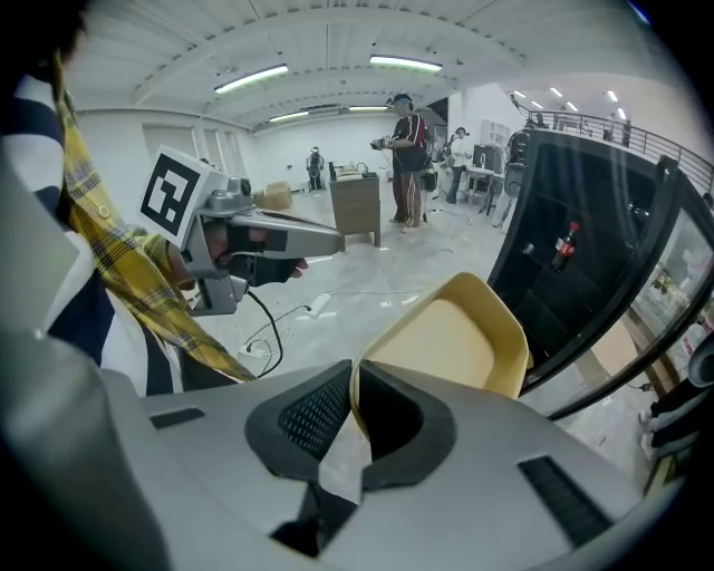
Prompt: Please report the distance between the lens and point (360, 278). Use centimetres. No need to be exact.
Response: The depth is 138 centimetres.

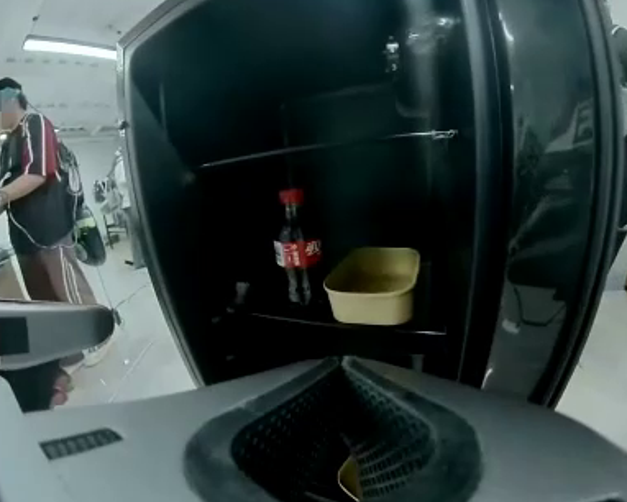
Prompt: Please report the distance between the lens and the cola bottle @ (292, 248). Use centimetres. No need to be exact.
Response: The depth is 29 centimetres.

